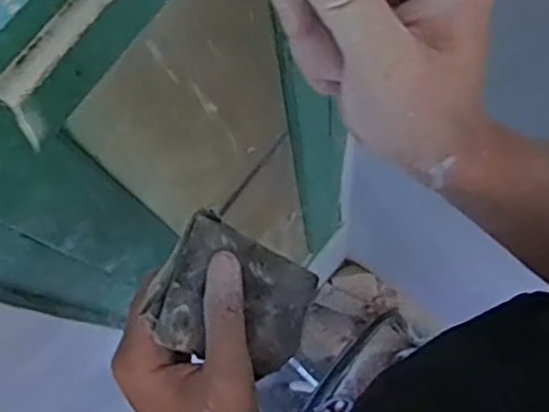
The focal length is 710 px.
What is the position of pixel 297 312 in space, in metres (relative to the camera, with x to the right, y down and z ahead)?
(0.015, 0.067, 0.446)

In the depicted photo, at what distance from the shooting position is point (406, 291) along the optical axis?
2308 millimetres

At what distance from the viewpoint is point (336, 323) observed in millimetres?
2304

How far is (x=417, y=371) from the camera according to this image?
46.9 centimetres

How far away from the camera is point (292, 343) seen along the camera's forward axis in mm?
444

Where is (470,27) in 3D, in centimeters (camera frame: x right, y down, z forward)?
(7.3, -6.7, 26.3)

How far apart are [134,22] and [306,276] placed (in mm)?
187

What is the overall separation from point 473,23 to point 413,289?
2.099 meters

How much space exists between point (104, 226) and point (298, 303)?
180 mm

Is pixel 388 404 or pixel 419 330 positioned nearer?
pixel 388 404

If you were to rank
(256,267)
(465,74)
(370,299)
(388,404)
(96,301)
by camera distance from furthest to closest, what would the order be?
1. (370,299)
2. (96,301)
3. (388,404)
4. (256,267)
5. (465,74)

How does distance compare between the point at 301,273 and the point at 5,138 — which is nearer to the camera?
the point at 5,138

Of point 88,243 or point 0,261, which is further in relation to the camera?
point 88,243

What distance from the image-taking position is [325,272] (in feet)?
7.608

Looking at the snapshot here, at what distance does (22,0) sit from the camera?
290 millimetres

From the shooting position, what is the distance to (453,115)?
0.272 metres

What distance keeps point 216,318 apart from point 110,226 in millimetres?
200

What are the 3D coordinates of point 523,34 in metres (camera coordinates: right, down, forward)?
(0.200, -0.138, 0.560)

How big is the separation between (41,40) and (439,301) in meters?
2.095

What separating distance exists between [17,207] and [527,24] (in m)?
0.402

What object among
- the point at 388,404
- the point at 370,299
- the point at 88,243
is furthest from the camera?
the point at 370,299

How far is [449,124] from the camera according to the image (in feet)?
0.898

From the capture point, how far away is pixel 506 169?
12.80 inches
